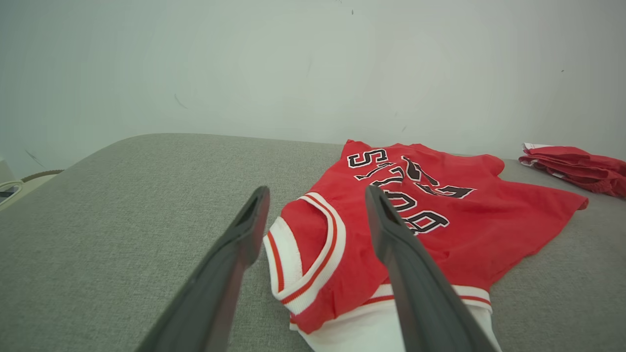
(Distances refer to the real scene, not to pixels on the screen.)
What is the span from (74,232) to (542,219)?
1.649 ft

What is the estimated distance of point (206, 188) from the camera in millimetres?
280

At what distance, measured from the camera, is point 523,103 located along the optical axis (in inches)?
23.45

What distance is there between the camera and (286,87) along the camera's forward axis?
55.4cm

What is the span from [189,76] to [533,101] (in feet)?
2.79

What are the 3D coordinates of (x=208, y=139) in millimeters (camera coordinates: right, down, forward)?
(-185, -65, 419)

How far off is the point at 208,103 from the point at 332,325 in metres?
0.55

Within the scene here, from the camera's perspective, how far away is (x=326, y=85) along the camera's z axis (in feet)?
1.83

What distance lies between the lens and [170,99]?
550 mm

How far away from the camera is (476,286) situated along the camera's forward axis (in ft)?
0.61

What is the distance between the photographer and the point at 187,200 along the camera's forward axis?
10.22 inches

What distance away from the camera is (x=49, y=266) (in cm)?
18.3

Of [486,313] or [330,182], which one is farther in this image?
[330,182]

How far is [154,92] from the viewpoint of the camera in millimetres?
541

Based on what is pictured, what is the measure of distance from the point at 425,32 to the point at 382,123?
21.9 cm

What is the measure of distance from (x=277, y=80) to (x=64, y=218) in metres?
0.45

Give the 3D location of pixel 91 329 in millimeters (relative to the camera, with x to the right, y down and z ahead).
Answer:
(-148, 102, 152)

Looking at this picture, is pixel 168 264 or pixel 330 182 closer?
pixel 168 264

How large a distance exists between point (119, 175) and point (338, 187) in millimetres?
275

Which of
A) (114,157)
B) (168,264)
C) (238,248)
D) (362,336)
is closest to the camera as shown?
(238,248)

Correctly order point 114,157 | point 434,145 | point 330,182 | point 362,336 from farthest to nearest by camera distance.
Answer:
point 434,145
point 114,157
point 330,182
point 362,336

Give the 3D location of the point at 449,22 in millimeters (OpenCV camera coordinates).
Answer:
(298, -337, 506)
